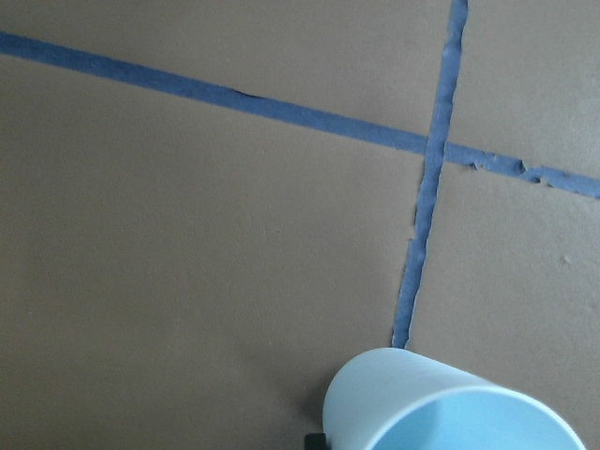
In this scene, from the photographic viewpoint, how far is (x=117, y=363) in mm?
197

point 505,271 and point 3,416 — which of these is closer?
point 3,416

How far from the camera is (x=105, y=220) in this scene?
19.8 cm

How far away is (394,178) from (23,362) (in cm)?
19.0

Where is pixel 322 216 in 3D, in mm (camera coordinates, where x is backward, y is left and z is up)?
(-211, -10, 6)

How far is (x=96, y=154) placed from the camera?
199 millimetres

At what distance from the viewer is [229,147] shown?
8.17 inches

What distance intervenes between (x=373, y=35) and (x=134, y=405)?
0.21 meters

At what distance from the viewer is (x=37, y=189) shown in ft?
0.64

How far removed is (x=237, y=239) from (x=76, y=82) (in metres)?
0.10

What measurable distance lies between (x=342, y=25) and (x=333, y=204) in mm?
89

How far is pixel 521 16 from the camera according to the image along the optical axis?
0.23 metres

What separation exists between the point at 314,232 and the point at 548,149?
131 millimetres

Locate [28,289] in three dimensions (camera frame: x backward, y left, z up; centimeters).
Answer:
(-19.3, 12.0, -2.7)

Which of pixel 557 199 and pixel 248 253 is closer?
pixel 248 253

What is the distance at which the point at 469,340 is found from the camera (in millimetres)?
217

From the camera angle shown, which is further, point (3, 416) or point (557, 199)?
point (557, 199)

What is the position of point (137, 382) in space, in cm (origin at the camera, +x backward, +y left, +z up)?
(-19.8, 7.4, -7.0)

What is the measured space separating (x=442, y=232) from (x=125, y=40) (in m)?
0.18

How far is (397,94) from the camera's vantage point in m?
0.22

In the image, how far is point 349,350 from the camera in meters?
0.22
